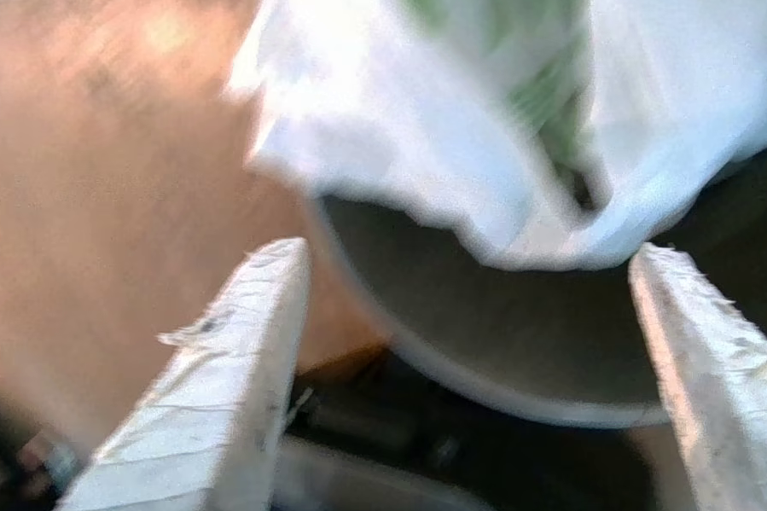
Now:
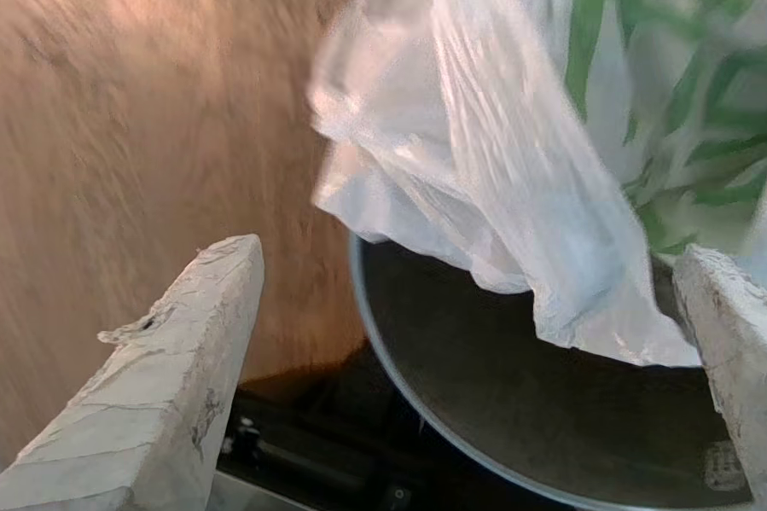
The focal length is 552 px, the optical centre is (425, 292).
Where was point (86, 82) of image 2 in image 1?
[141, 114]
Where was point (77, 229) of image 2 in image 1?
[156, 248]
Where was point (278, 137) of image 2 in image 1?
hidden
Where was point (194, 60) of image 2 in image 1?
[223, 75]
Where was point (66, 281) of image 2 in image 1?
[156, 296]
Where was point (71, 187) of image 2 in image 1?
[145, 210]
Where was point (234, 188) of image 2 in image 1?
[277, 185]
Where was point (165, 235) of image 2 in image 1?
[227, 240]
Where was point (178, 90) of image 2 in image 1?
[215, 104]
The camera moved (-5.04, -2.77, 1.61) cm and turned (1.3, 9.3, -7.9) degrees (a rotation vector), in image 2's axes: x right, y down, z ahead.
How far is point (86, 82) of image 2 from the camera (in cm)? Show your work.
In image 1: (141, 114)
Lens distortion: small
Without the rotation = (141, 114) rotated by (-1.3, -9.3, 7.9) degrees = (50, 63)
Shift in x = 50 - 86 = -36 px
Pixels from centre = 50 - 425 = -375 px
Depth = (focal length × move right - pixels from centre × move ahead) / shift = (552 × (-5.04) - (-375) × 1.61) / (-36) = (-2782.08 - (-603.75)) / (-36) = -2178.33 / (-36) = 60.5 cm
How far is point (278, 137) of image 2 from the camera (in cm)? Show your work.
In image 1: hidden, so can't triangulate
Depth ≈ 55.6 cm
